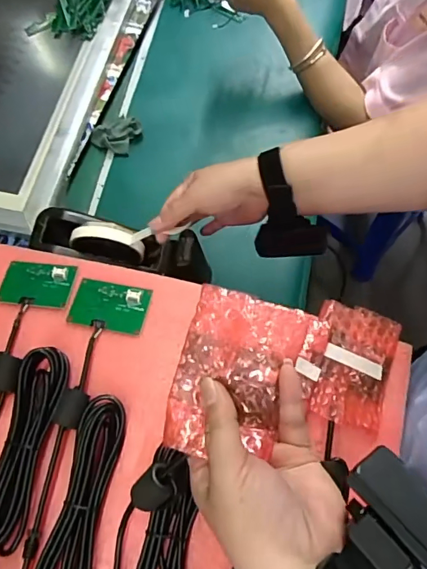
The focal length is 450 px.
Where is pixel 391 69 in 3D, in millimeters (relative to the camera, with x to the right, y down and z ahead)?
(247, -298, 622)

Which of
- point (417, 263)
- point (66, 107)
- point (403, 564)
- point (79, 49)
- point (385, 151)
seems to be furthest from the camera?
point (417, 263)

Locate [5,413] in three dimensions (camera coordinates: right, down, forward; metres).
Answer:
(-0.169, 0.105, 0.364)

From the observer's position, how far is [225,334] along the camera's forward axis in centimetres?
28.2

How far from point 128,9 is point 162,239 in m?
0.456

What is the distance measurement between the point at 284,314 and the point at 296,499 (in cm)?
10.5

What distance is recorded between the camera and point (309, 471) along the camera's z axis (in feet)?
0.876

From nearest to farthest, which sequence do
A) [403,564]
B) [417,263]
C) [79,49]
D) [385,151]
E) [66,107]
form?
[403,564] → [385,151] → [66,107] → [79,49] → [417,263]

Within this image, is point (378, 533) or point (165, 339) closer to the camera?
point (378, 533)

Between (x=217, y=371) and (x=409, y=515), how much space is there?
12.7 cm

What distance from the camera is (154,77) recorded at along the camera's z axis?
67.7cm

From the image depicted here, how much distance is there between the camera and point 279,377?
0.908 ft

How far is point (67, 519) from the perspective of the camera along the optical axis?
32.8cm

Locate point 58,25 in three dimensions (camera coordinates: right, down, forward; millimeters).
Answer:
(-245, -411, 713)

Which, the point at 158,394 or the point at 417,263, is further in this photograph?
the point at 417,263

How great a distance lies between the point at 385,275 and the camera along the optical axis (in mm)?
1334

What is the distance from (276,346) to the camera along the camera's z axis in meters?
0.278

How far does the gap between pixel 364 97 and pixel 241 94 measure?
186 millimetres

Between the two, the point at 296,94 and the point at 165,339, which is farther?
the point at 296,94

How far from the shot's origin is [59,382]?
1.217 ft

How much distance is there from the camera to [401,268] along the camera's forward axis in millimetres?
1321

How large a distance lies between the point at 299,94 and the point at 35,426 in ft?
2.037

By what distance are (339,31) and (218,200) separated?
1.899 ft
